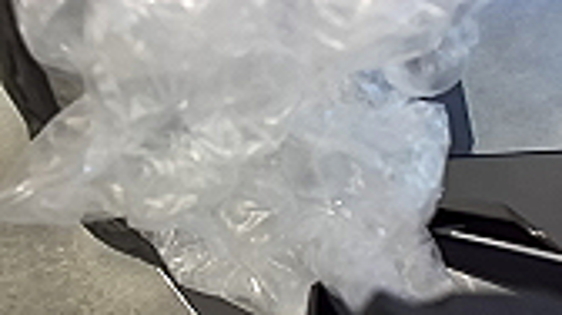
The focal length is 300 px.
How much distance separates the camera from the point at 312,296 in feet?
0.44

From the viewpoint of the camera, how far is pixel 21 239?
0.56 metres

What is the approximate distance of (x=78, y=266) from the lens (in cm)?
58.4

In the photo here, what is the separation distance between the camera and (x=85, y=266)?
58.8 centimetres

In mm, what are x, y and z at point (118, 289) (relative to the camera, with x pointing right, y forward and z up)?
(-327, 611, -267)

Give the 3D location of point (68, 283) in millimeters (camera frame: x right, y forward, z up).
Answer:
(-404, 577, -239)

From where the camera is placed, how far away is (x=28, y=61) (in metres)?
0.17

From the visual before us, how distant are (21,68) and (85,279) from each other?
551mm

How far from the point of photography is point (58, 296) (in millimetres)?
571

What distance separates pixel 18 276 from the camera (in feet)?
1.88

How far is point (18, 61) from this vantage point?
174 mm

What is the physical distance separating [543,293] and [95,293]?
69.2 cm

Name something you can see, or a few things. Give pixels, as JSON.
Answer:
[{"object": "trash bag", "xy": [242, 142]}]
